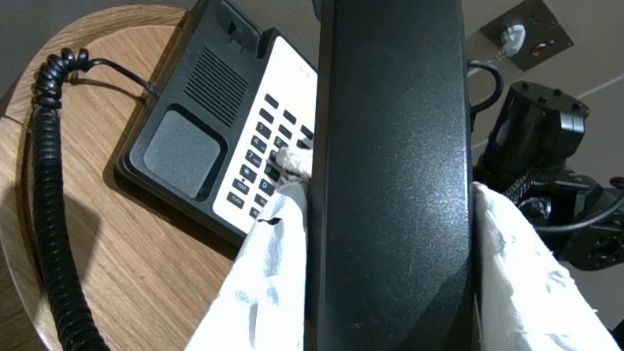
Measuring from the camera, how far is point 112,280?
33.9 cm

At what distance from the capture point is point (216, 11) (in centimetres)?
45.1

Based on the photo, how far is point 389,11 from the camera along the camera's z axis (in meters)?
0.121

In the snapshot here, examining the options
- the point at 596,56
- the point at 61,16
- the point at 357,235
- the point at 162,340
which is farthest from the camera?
the point at 596,56

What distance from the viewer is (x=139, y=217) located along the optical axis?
37.1 centimetres

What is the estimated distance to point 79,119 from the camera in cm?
37.3

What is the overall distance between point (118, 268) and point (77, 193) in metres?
0.057

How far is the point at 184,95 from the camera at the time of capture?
15.79 inches

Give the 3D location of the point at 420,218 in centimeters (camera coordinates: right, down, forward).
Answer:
(2.2, 0.9, 10.0)

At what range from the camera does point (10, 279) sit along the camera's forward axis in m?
0.286

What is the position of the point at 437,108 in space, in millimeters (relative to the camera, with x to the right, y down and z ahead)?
(27, -14, 110)

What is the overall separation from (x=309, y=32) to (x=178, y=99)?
0.328 metres

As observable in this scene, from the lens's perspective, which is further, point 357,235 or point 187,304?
point 187,304

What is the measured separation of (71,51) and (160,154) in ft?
0.325

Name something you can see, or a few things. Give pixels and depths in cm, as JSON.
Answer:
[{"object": "phone handset", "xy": [389, 248], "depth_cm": 9.8}]

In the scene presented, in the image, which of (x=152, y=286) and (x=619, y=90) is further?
(x=619, y=90)

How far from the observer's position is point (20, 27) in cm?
56.9

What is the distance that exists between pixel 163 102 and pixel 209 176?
2.49 inches
